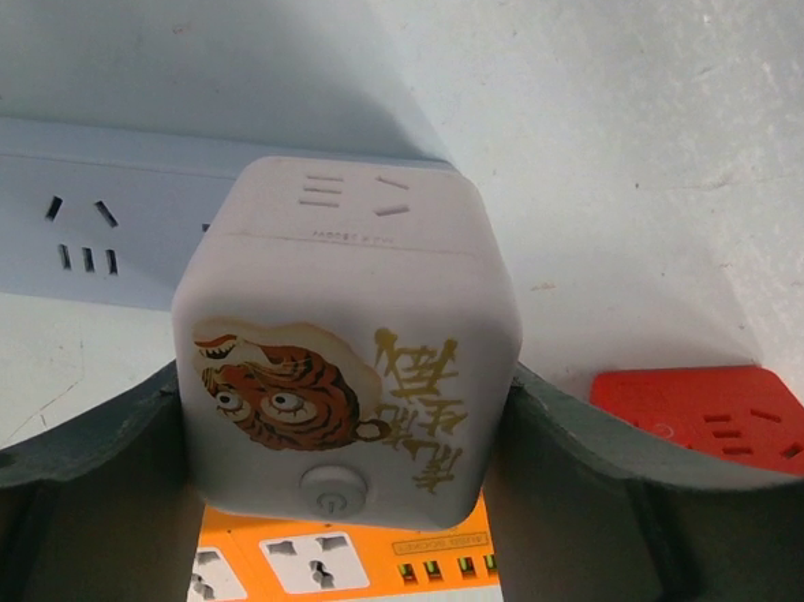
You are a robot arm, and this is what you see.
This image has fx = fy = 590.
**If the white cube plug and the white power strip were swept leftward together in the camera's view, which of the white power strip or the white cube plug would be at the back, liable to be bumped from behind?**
The white cube plug

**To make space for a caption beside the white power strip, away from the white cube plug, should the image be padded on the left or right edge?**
Left

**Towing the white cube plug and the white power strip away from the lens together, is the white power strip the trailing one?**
No

